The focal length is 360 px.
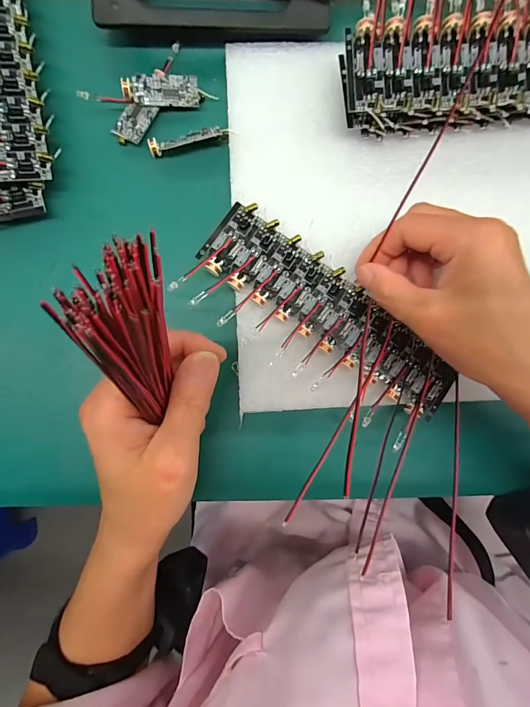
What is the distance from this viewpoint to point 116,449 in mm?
152

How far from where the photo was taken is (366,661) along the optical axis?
0.552 feet

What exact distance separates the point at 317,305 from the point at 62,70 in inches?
7.82

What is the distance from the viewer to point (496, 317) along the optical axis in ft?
0.499

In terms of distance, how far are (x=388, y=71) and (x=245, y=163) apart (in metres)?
0.089

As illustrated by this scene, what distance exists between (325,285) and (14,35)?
22.1cm

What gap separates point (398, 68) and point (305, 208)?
8.4 centimetres

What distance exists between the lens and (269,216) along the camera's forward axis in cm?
21.1

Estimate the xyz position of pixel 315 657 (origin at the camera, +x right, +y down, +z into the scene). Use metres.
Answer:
(0.024, 0.141, 0.169)

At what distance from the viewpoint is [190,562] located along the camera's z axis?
0.260 metres

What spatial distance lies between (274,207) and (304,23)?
111 mm

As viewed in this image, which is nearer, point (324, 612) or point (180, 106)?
point (324, 612)

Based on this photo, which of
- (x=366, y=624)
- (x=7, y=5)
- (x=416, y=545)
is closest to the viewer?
(x=366, y=624)

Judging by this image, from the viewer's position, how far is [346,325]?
0.211m

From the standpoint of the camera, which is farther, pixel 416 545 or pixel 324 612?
pixel 416 545

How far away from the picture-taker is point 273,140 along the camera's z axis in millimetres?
212

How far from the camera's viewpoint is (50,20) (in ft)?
0.686

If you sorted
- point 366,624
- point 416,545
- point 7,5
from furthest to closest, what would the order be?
point 416,545 → point 7,5 → point 366,624

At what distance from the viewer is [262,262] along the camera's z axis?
20.9 cm

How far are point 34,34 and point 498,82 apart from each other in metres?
0.259

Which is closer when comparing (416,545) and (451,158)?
(451,158)

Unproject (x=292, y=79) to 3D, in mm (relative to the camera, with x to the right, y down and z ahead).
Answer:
(16, -162, 214)

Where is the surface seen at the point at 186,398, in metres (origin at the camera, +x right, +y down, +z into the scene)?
(-0.034, 0.019, 0.158)
